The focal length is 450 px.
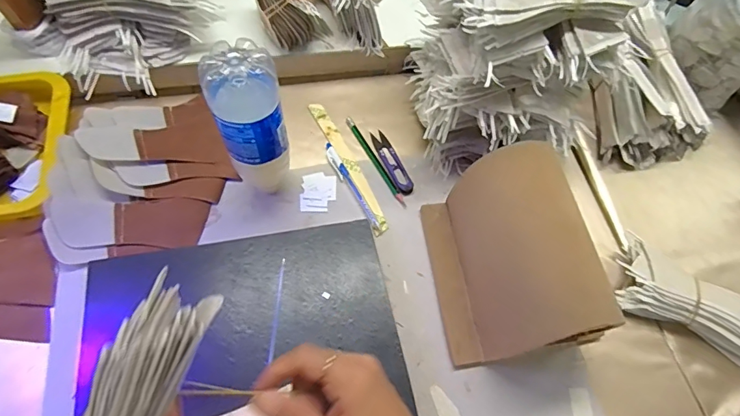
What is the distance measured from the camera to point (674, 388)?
460mm

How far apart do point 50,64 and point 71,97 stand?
5.7cm

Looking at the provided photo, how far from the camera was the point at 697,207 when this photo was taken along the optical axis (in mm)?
581

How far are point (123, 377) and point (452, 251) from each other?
1.181 ft

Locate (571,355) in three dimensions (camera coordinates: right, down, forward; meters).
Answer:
(0.212, 0.155, 0.474)

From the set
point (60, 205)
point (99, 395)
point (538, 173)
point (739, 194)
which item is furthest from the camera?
point (739, 194)

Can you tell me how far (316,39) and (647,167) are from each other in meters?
0.475

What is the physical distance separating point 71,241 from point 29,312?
0.261 feet

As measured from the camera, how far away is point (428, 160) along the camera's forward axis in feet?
1.896

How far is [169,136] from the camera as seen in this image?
560mm

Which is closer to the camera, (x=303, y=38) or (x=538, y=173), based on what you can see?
(x=538, y=173)

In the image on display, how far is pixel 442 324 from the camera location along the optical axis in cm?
48.0

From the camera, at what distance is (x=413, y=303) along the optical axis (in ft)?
1.608

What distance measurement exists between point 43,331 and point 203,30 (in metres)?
0.406

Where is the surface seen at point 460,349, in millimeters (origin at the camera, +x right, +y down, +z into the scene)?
(94, 146, 466)

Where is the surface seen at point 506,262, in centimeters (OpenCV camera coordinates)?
(13.4, 5.4, 44.4)

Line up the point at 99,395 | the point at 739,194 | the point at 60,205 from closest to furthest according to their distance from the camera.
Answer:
the point at 99,395 < the point at 60,205 < the point at 739,194

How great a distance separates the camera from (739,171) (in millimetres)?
604

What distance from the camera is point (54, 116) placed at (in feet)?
1.737

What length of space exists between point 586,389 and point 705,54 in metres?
0.461

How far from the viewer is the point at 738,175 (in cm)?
60.2

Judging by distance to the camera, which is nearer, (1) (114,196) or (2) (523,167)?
(2) (523,167)

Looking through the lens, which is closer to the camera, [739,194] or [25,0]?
[25,0]
